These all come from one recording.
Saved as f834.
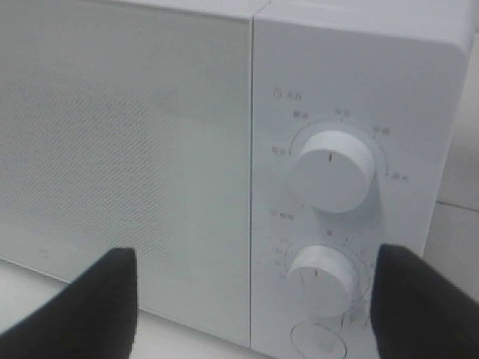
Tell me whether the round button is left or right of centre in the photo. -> Right
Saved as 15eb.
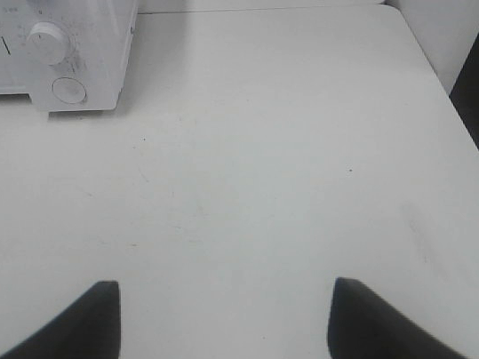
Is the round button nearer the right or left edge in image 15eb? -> Left
